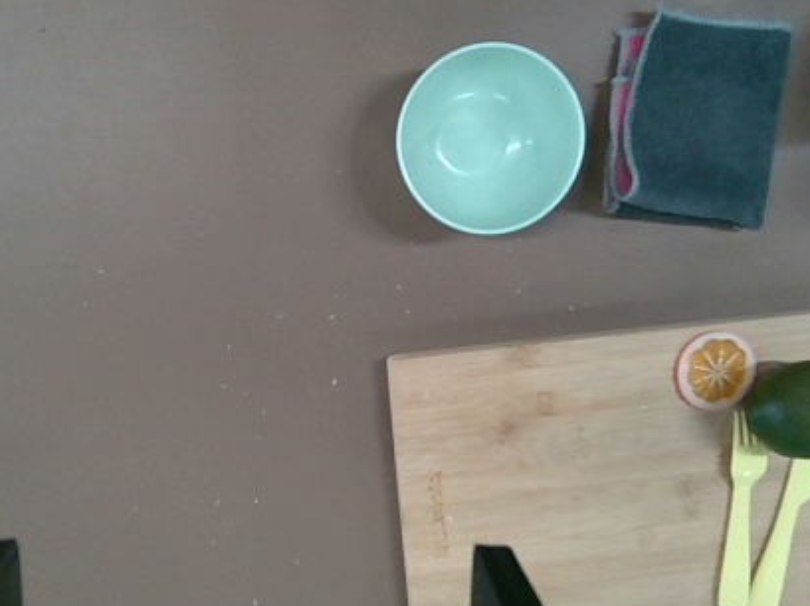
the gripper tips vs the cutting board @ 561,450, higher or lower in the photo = lower
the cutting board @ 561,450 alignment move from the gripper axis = right by 20 centimetres, then down by 11 centimetres
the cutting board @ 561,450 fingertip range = 44 centimetres
